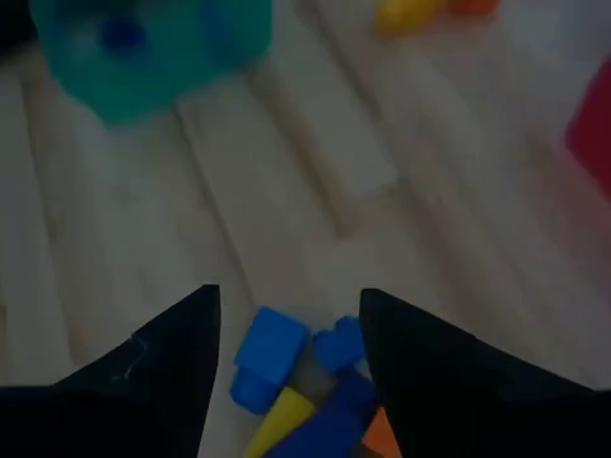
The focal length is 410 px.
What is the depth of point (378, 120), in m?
0.317
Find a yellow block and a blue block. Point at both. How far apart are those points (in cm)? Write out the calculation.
Yellow block: at (293, 409), depth ≈ 23.9 cm
Blue block: at (337, 342), depth ≈ 23.4 cm
Difference in the image plane ≈ 4.7 cm
Depth difference = 23.9 - 23.4 = 0.5 cm
Distance = sqrt(difference in the image plane^2 + depth difference^2) = sqrt(4.7^2 + 0.5^2) = 4.7 cm
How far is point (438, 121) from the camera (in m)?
0.308
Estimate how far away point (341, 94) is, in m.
0.332
